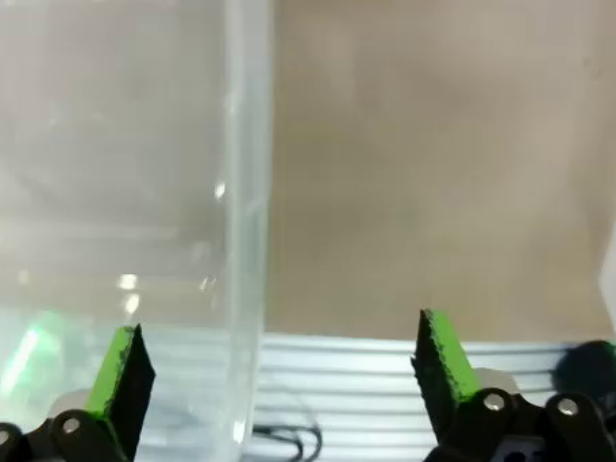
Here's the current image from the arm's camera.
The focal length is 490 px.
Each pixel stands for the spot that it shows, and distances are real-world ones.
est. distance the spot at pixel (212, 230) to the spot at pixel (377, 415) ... 36 centimetres
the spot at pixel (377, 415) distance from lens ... 50 centimetres
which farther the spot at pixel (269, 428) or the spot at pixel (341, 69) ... the spot at pixel (269, 428)
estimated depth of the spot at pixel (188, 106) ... 19 centimetres
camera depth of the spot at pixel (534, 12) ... 17 centimetres
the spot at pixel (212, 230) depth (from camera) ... 22 centimetres
